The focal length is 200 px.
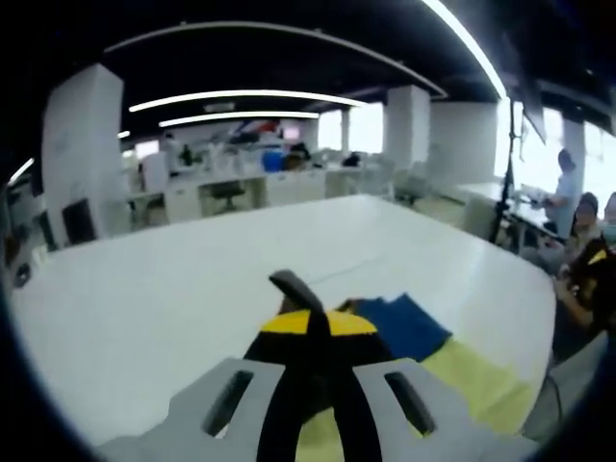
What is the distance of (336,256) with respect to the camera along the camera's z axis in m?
0.57

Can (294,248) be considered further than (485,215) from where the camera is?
No

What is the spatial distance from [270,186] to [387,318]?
2117 mm

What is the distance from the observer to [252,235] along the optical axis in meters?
0.69

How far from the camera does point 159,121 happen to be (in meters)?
4.18

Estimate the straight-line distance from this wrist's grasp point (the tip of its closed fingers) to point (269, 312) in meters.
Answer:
0.28

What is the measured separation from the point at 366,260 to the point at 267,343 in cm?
50.4

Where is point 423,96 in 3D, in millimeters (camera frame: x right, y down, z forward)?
(2331, -2810, 3359)

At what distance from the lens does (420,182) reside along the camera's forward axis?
3.12 metres

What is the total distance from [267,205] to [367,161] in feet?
5.45

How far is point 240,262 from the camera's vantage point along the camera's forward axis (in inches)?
20.94

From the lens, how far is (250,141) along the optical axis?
526.7cm

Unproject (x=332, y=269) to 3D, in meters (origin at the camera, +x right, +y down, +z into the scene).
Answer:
(0.042, 0.111, 0.515)

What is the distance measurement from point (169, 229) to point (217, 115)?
20.010 feet

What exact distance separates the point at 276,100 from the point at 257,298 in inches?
246.34

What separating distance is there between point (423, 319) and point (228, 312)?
0.38 metres

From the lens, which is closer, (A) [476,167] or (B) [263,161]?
(B) [263,161]

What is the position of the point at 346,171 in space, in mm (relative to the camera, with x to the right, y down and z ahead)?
(402, -700, 2585)

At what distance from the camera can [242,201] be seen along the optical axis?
10.564ft

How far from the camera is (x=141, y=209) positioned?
2997 millimetres

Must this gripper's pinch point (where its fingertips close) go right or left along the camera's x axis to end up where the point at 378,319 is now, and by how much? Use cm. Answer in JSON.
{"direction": "right", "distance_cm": 11.8}

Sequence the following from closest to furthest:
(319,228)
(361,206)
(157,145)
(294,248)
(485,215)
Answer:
(294,248), (319,228), (361,206), (485,215), (157,145)

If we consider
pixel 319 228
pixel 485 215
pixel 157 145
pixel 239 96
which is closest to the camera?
pixel 319 228

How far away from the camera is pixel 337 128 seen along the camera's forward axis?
5.63 m

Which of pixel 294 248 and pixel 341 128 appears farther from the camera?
pixel 341 128

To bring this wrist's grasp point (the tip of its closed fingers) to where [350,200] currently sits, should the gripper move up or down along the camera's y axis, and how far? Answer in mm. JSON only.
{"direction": "up", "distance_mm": 188}

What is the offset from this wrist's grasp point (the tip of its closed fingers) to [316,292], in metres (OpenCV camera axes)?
(0.003, 0.094, 0.305)
